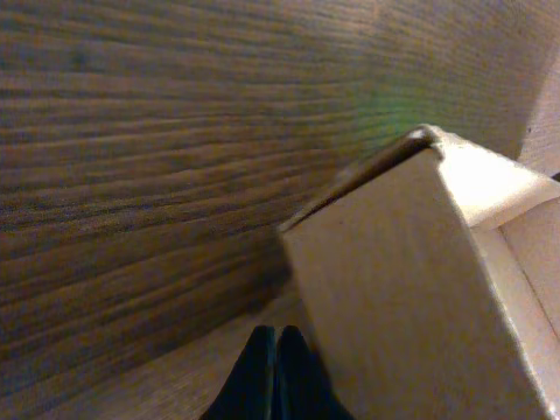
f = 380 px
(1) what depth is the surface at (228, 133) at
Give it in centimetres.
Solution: 8.4 cm
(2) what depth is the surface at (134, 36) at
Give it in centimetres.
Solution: 6.5 cm
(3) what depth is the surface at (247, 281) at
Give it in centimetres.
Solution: 10.3 cm
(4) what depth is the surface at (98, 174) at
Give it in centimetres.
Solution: 6.8 cm
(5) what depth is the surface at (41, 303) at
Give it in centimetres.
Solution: 6.7 cm
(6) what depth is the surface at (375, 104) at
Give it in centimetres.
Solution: 12.1 cm
